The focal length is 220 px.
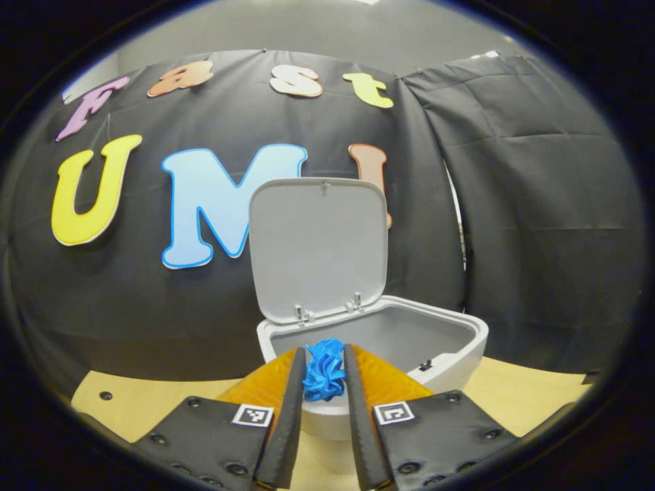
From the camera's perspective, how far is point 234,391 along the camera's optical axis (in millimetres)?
75

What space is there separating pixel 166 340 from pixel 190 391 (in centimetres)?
17.6

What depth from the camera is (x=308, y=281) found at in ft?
0.95

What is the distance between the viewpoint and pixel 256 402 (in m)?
0.07

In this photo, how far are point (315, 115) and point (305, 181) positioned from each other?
0.57 meters

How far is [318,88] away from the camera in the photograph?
0.66m

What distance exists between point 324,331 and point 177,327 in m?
0.41

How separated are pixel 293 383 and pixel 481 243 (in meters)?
0.86

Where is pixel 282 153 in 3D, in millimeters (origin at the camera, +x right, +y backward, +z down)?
(-130, -579, -307)

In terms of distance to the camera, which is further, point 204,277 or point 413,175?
point 413,175

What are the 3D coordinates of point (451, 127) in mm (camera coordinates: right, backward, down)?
(586, -763, -637)

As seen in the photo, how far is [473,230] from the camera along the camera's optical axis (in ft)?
2.37

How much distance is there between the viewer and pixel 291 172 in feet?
1.95

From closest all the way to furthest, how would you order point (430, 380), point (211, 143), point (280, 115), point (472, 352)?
point (430, 380) → point (472, 352) → point (211, 143) → point (280, 115)

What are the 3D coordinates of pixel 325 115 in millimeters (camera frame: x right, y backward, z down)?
(-4, -673, -544)

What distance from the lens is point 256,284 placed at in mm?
258

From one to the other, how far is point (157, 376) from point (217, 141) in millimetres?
777

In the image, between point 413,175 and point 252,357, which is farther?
point 413,175

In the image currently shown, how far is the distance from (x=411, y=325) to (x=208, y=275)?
1.523 feet

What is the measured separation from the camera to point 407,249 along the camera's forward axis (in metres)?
0.80

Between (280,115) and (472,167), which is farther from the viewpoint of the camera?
(472,167)

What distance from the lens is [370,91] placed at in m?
0.79

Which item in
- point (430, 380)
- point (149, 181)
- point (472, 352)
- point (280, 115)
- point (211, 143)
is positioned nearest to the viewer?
point (430, 380)
